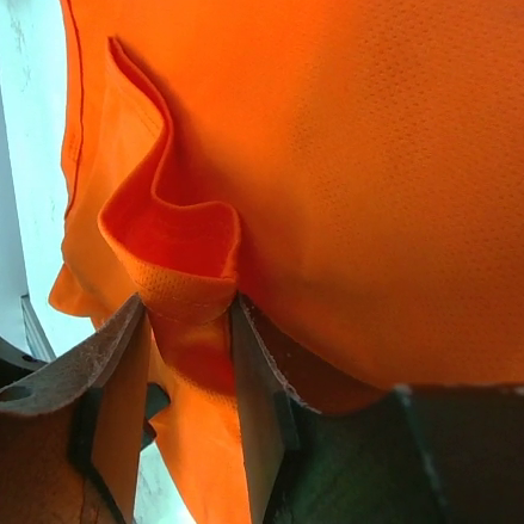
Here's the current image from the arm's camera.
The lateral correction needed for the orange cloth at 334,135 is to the right.
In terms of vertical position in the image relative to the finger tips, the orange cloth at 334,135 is further up.
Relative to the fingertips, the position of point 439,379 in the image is lower.
